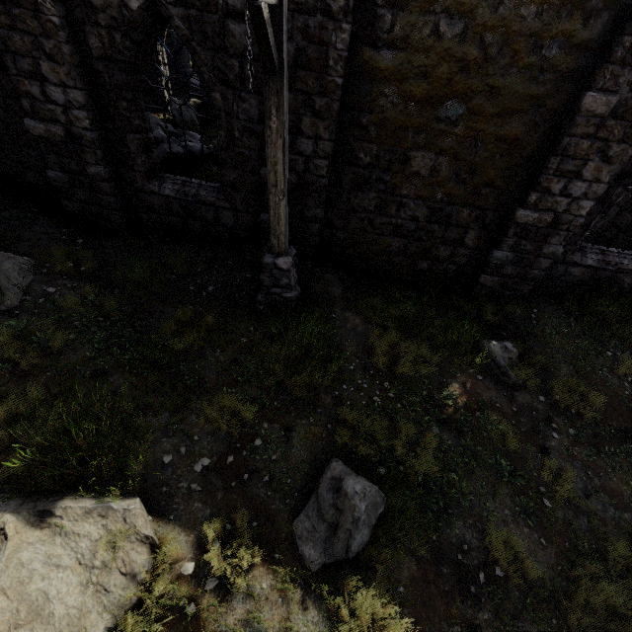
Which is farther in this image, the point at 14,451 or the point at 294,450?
the point at 294,450

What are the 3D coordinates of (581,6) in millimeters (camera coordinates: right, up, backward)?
(3953, 4615, -4711)

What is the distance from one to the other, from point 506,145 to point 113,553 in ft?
27.4

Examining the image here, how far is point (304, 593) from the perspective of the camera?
338 cm

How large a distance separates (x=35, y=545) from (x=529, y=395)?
768cm

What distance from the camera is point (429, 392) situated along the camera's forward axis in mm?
5934

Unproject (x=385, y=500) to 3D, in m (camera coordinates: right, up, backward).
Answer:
(0.90, -2.39, -4.10)

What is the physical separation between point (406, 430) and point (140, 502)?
147 inches

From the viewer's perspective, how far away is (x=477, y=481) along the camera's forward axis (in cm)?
488

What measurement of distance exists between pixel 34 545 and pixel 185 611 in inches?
57.5

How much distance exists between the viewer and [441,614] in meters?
3.69

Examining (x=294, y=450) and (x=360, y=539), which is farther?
(x=294, y=450)

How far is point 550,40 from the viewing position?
4.99 m

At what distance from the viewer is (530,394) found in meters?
6.40

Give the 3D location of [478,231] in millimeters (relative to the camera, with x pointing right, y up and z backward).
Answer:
(3703, 1925, -7203)

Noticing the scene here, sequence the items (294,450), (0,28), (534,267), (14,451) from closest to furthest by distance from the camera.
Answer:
(14,451) < (294,450) < (0,28) < (534,267)

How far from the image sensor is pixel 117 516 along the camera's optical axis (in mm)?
3174

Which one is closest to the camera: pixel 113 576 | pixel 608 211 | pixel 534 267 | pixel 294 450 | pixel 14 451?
pixel 113 576

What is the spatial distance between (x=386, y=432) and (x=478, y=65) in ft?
20.6

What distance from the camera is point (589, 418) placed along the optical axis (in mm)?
5941

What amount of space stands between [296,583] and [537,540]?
3526mm

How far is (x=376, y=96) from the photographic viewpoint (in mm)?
5688

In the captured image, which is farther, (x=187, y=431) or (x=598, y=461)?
(x=598, y=461)
